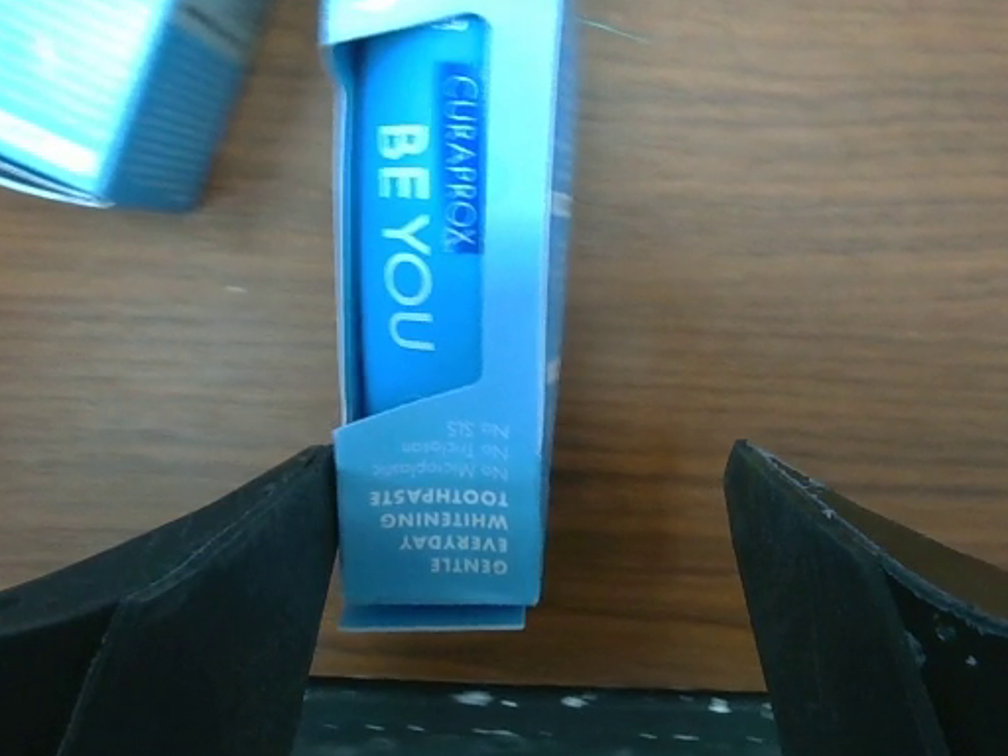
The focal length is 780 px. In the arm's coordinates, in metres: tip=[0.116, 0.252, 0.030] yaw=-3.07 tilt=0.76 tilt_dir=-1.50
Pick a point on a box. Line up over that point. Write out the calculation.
Box: at (95, 16)
Going straight down, the gripper lands at: (534, 465)
Gap right in the image ≈ -0.068 m
Gap up in the image ≈ 0.076 m
Image right, in the arm's axes = (cos(yaw), sin(yaw)) = (cos(-3.07), sin(-3.07)) = (-0.997, -0.072)
Image up, in the arm's axes = (-sin(yaw), cos(yaw)) = (0.072, -0.997)
Move = gap right · image right + gap up · image up = -0.068 · (-0.997, -0.072) + 0.076 · (0.072, -0.997) = (0.073, -0.071) m
Goal = tip + move = (0.116, 0.252) + (0.073, -0.071) = (0.189, 0.181) m
Distance to move = √(0.073² + (-0.071)²) = 0.102 m
Lined up before moving (within 0.02 m)? 0.102 ≥ 0.02, so no
